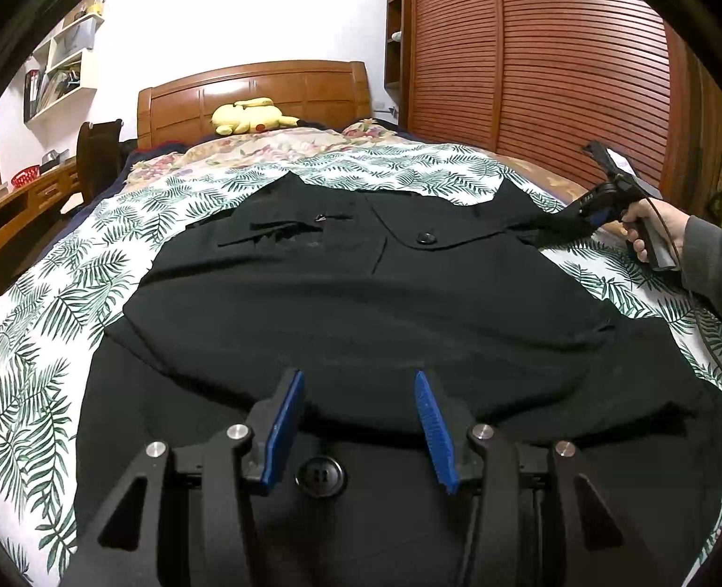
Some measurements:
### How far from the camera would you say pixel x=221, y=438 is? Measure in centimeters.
Depth: 6.7 cm.

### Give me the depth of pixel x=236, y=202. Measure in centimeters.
I'd say 48.9 cm.

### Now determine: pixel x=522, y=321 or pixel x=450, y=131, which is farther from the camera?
Pixel x=450, y=131 is more distant.

